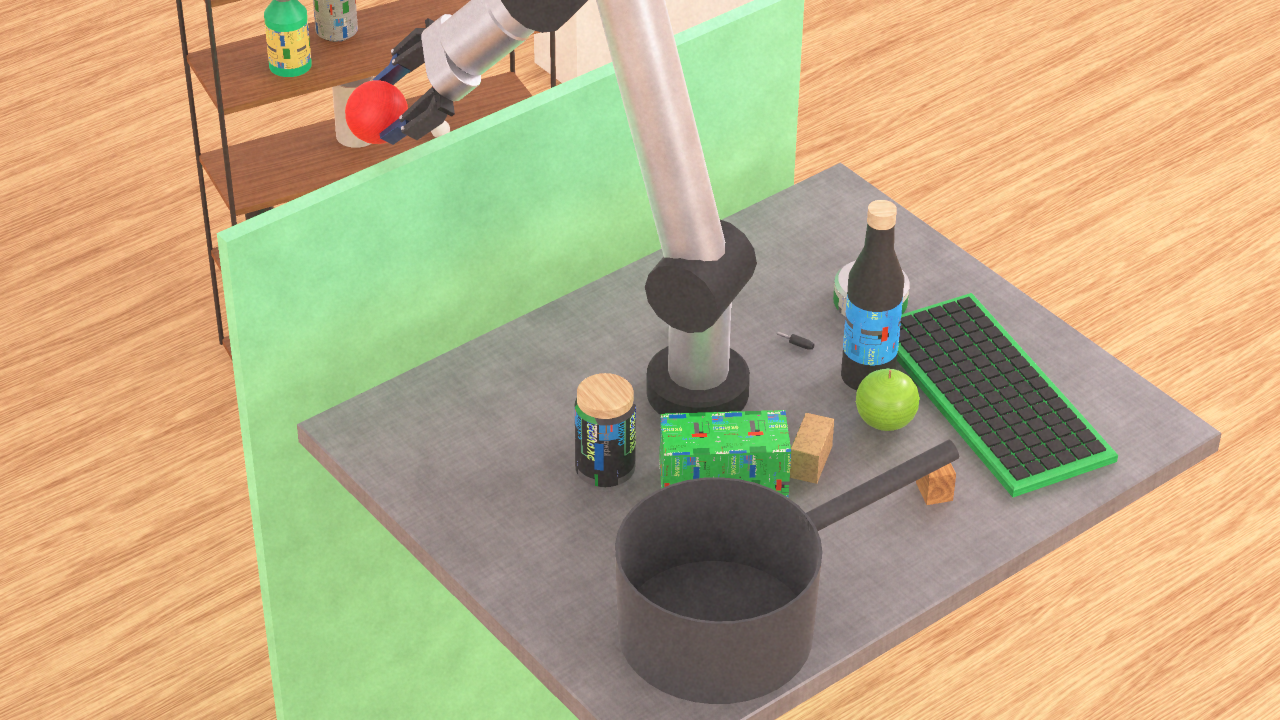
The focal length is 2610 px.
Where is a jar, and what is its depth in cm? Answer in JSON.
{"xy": [605, 430], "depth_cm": 268.7}
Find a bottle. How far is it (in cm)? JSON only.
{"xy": [873, 300], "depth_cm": 278.1}
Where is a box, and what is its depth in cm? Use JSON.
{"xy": [726, 447], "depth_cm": 268.6}
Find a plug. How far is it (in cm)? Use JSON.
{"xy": [798, 341], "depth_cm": 291.7}
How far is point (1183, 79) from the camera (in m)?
4.956
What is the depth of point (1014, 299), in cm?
299.0
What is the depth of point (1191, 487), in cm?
410.0
